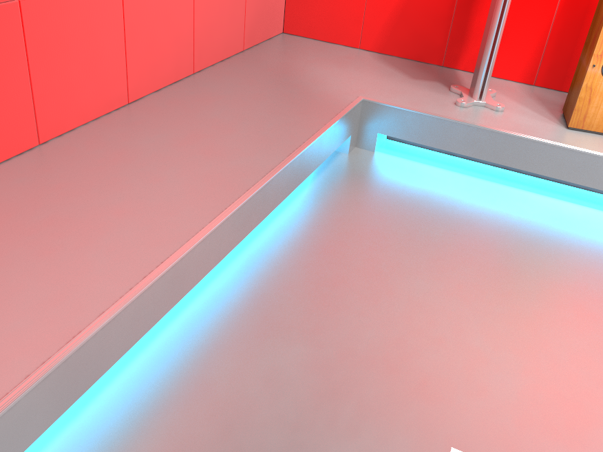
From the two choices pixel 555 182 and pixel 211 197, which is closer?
pixel 211 197

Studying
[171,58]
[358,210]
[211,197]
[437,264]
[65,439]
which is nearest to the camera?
[65,439]

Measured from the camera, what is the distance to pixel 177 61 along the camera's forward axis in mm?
2793

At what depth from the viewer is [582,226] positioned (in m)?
2.54

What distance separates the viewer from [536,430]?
1598mm

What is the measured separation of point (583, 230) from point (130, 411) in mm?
1918

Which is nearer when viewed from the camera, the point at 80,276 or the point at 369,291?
the point at 80,276

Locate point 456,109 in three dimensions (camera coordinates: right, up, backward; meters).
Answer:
(0.73, 0.55, -2.87)

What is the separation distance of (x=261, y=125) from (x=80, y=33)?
2.49 ft

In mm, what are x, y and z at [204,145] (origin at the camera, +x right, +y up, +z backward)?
(-365, 302, -2281)

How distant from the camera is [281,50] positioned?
3.42m

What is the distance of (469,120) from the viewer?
2.76 metres

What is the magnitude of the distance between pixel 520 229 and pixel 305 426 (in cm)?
137

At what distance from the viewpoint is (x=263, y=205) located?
6.93 ft

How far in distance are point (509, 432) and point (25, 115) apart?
179 cm

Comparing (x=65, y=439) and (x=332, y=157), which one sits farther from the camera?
(x=332, y=157)

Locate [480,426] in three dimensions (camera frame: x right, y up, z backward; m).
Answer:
(0.46, -0.52, -1.59)

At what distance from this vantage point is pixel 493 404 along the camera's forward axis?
5.44ft

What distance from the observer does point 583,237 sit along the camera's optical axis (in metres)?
2.46

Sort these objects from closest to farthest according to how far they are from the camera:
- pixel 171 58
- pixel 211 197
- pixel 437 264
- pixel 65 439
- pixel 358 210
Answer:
pixel 65 439
pixel 211 197
pixel 437 264
pixel 358 210
pixel 171 58

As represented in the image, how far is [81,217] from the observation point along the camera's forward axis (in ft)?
5.86

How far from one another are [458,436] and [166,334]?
2.77ft

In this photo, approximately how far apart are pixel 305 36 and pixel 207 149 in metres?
1.72
